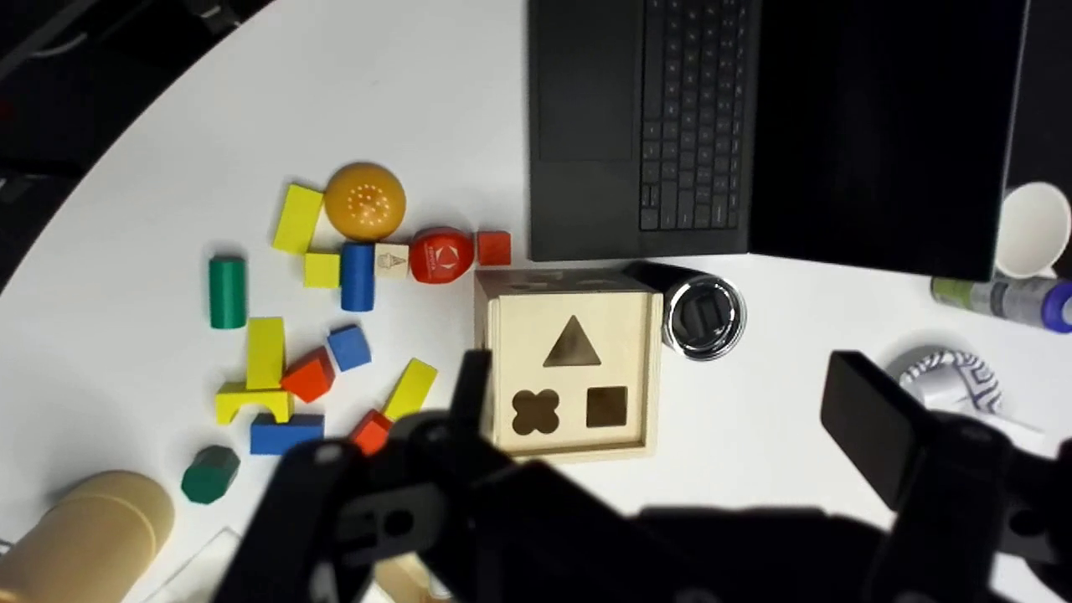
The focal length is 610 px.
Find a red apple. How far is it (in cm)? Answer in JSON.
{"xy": [441, 255], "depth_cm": 53.6}
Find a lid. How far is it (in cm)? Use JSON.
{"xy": [574, 378], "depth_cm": 49.0}
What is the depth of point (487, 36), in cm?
55.3
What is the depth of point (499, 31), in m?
0.554
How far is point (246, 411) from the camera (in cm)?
57.6
